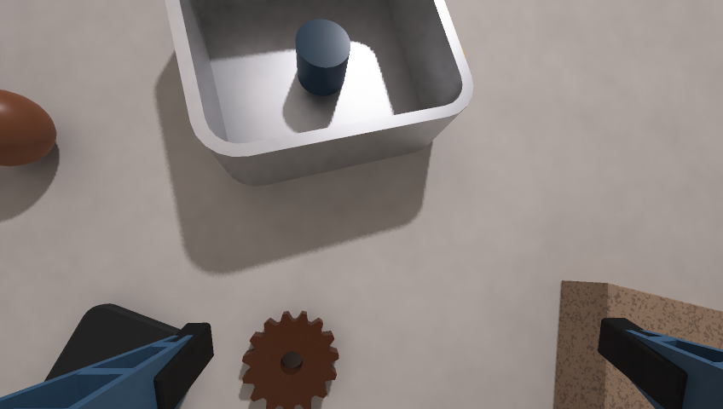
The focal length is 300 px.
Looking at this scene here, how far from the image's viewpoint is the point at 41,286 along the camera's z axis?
0.18 m

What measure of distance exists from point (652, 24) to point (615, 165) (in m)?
0.17

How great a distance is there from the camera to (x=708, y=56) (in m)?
0.32

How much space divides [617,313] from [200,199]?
0.28 metres

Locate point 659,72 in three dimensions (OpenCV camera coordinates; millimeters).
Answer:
(295, -130, 300)

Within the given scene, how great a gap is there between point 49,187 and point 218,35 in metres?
0.15

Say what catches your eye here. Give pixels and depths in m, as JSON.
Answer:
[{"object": "gear", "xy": [286, 378], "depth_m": 0.181}, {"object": "cylinder", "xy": [321, 56], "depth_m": 0.199}, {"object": "bin", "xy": [272, 100], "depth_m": 0.223}, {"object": "ball", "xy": [23, 130], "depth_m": 0.166}]

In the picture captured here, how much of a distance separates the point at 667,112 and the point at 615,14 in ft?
0.37

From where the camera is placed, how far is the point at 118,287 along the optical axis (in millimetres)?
186

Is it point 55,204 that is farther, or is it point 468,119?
point 468,119

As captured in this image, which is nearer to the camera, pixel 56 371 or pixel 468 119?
pixel 56 371

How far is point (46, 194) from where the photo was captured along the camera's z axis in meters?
0.19

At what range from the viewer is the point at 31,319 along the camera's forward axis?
17.6 cm

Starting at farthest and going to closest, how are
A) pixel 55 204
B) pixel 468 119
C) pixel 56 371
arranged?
pixel 468 119
pixel 55 204
pixel 56 371

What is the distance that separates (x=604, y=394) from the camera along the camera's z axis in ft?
0.61

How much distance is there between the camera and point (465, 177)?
9.50 inches

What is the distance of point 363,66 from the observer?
0.24 metres

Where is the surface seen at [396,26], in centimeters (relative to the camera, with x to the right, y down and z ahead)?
(2.9, -14.9, 25.4)
